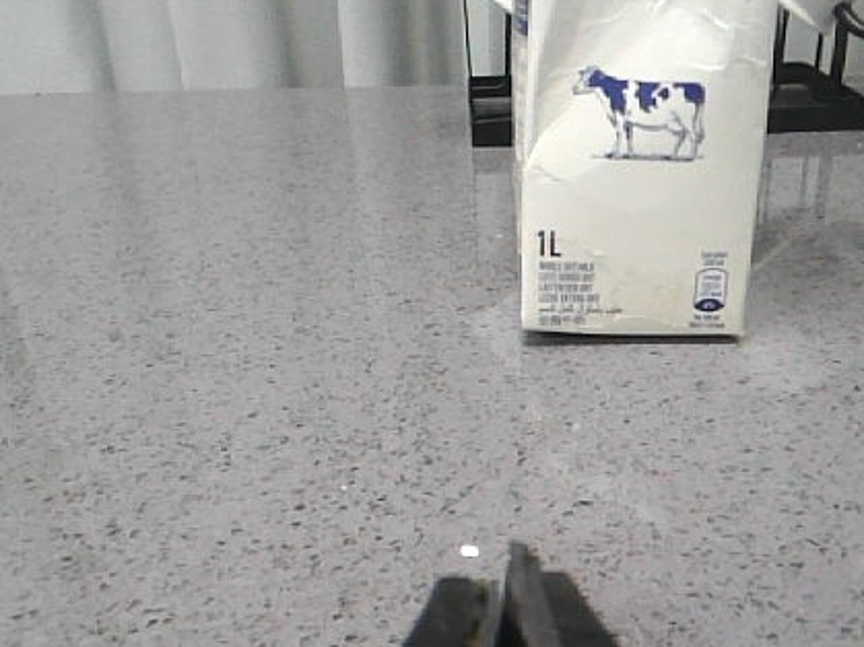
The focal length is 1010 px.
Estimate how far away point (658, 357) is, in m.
0.325
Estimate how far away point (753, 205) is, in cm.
30.9
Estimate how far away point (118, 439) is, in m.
0.292
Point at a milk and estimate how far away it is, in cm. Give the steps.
Pixel: (638, 165)
Edges: (516, 147), (761, 147)
Apparent size = 761 - 516 = 245 px
True size ≈ 7.3 cm
Distance from the camera = focal length × true size / apparent size = 1010 × 7.3 / 245 = 30.1 cm
